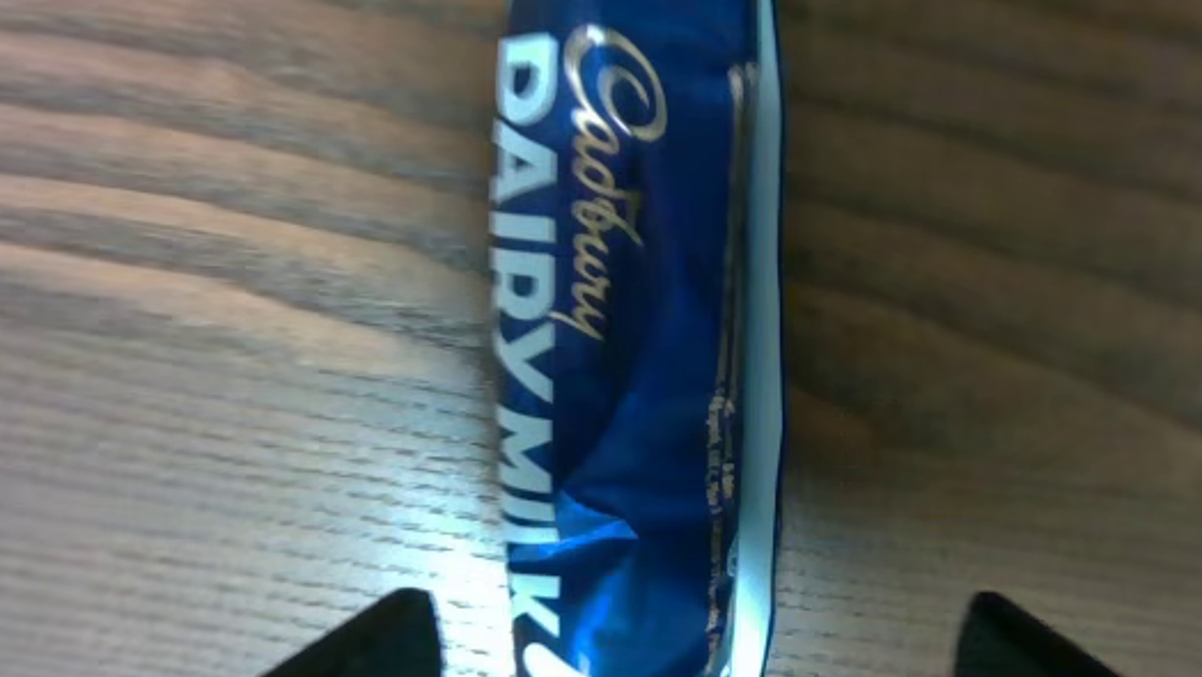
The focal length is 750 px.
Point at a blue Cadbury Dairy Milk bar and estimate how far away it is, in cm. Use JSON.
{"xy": [629, 345], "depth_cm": 8.7}
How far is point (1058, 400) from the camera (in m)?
0.113
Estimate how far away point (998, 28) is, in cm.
10.0
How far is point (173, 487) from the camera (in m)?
0.118
